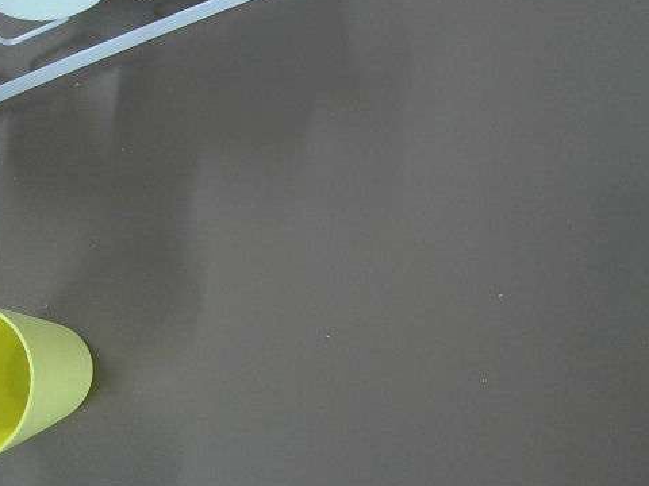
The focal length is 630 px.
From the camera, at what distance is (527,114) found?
0.369 metres

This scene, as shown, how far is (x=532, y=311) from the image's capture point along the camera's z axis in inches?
13.86

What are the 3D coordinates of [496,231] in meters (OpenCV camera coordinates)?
(0.100, -0.007, 0.361)

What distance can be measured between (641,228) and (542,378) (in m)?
0.103

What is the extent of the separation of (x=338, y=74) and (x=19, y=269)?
226mm

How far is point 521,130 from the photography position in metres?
0.368

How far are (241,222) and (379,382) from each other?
12.4cm

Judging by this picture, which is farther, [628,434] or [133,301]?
[133,301]

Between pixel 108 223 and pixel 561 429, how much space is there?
0.944ft

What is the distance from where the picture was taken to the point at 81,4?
314 mm

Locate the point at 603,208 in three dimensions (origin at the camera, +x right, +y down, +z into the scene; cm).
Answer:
(16.1, -2.0, 35.6)

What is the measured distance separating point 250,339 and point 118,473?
4.17 inches

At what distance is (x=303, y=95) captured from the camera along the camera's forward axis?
0.384 meters

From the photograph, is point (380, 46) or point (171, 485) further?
point (380, 46)

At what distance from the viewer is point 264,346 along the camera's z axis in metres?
0.364

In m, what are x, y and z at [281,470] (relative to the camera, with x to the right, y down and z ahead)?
(-0.024, 0.128, 0.353)

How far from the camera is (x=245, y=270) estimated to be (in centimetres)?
37.2

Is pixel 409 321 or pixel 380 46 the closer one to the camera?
pixel 409 321

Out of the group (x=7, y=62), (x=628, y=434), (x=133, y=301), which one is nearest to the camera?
(x=628, y=434)

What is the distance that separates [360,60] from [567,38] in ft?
0.410

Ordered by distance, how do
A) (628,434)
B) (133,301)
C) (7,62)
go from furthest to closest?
(7,62) > (133,301) > (628,434)

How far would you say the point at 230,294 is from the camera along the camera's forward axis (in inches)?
14.60

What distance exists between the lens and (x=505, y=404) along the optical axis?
346mm
